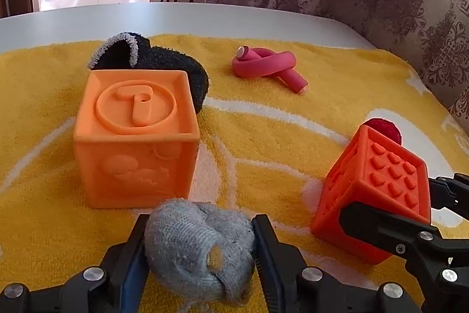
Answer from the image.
**Question:** I'd like to know the width of the light orange cube near (137, 126). Answer in m. Leave out the unit.
**Answer:** 0.055

**Question:** Checking: how far is the yellow towel from my camera right now (m)? Leave out the unit.
**Answer:** 0.128

**Question:** Estimate depth: the red-orange cube near (375, 171). Answer in m. Leave out the unit.
**Answer:** 0.121

